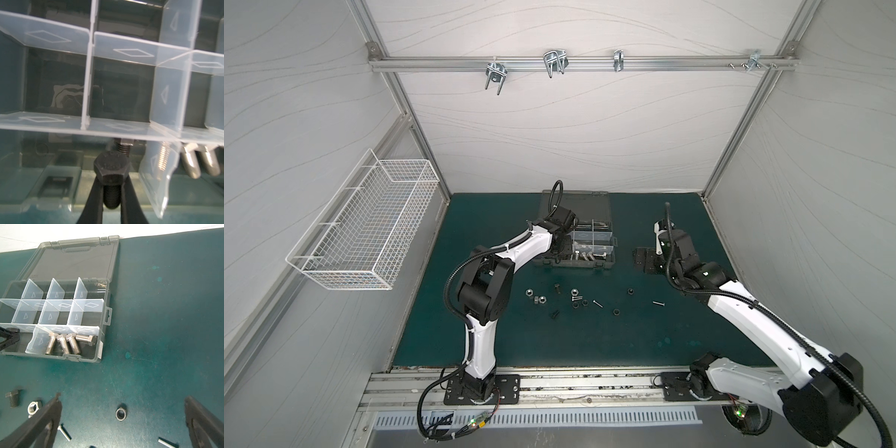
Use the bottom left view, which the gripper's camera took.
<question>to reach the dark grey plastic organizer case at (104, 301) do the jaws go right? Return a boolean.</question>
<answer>false</answer>
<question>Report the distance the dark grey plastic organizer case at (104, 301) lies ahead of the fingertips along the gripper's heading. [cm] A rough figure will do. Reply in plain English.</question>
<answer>Only counting the approach direction, the dark grey plastic organizer case at (104, 301) is forward of the fingertip plane by 24cm.</answer>
